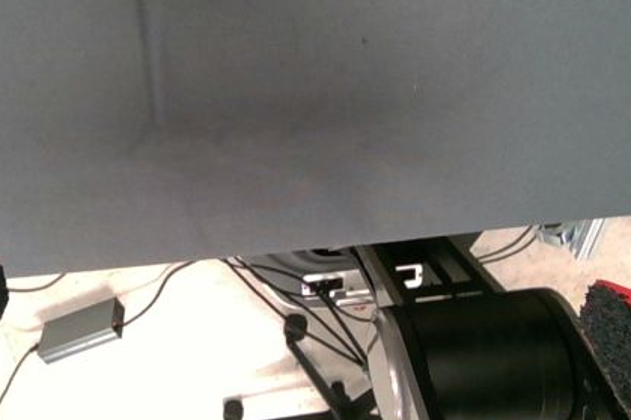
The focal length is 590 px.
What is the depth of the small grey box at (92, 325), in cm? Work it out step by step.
Actual size ≈ 21.4 cm
Opposite edges: (40, 345), (122, 315)
Size in the image = √((122 - 40)² + (345 - 315)²) = 87 px
Depth = focal length × actual size / size in the image = 590 × 21.4 / 87 = 145.1 cm
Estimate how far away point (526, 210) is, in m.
0.230
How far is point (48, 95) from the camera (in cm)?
18.7
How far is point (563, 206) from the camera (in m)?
0.231
